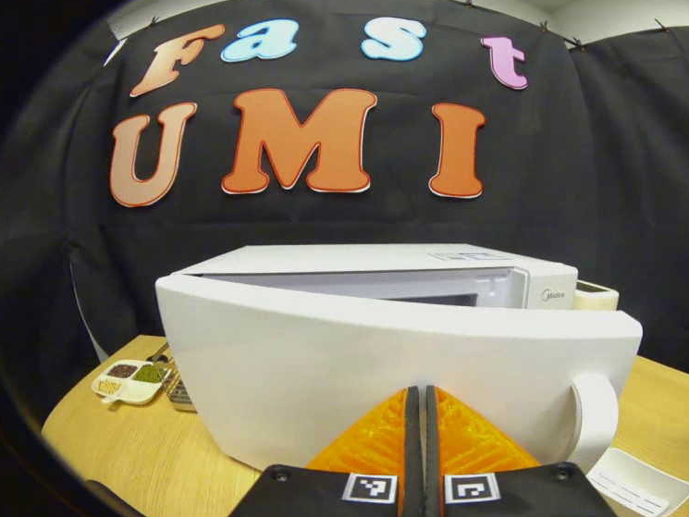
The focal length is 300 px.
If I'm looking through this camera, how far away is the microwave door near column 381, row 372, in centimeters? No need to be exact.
15 centimeters
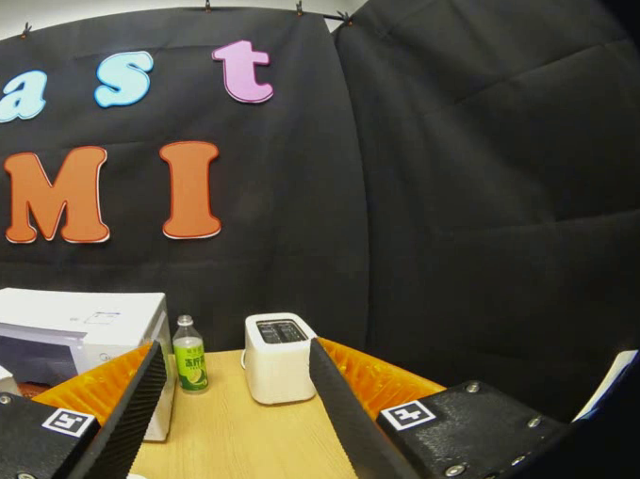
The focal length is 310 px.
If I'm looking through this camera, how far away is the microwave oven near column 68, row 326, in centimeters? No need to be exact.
30 centimeters
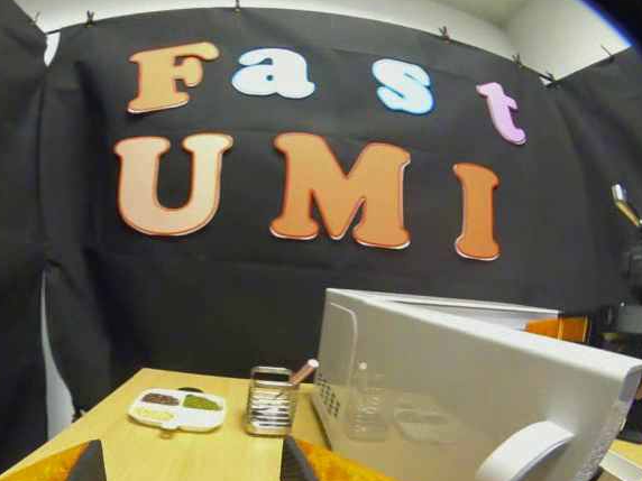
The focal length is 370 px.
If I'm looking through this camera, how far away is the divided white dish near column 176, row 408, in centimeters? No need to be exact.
50 centimeters
